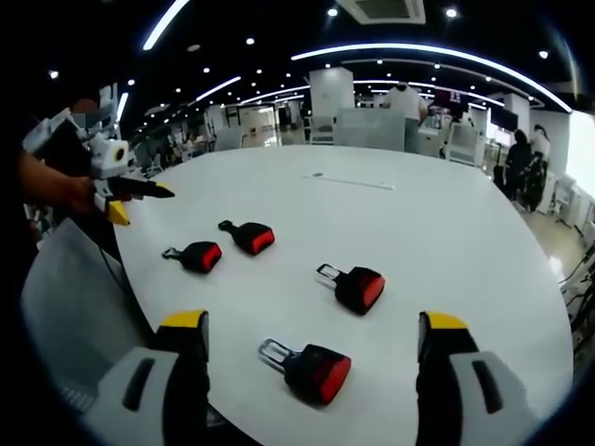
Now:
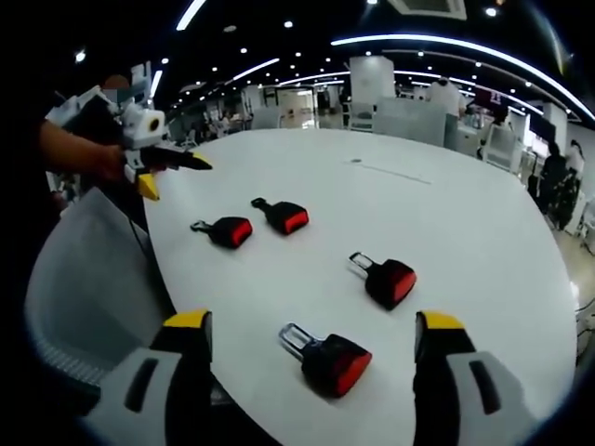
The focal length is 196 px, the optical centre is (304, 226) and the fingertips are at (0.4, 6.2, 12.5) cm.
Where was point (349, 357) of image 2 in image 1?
[328, 364]
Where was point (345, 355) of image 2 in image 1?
[324, 363]
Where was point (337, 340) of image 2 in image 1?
[314, 349]
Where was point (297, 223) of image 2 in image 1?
[263, 242]
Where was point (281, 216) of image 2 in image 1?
[248, 237]
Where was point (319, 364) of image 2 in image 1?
[301, 374]
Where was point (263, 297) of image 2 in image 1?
[238, 317]
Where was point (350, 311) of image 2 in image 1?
[322, 321]
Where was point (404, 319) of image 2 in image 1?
[377, 322]
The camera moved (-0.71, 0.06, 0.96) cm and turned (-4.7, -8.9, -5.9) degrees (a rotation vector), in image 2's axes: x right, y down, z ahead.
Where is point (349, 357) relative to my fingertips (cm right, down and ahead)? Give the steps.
Same point in image 1: (328, 364)
Lens distortion: too large to triangulate
Depth: about 13.2 cm
Right of the camera: about 3.7 cm
Down from the camera: about 10.7 cm
From the fingertips = (right, down, depth) - fingertips = (3.7, 10.7, 13.2) - (0.4, 6.2, 12.5) = (3.3, 4.5, 0.7) cm
Between the fingers? no
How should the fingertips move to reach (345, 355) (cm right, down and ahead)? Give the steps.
Same point in image 1: (324, 363)
Lens distortion: too large to triangulate
Depth: about 13.4 cm
Right of the camera: about 3.4 cm
Down from the camera: about 10.6 cm
From the fingertips = (right, down, depth) - fingertips = (3.4, 10.6, 13.4) - (0.4, 6.2, 12.5) = (3.0, 4.4, 0.9) cm
Between the fingers? no
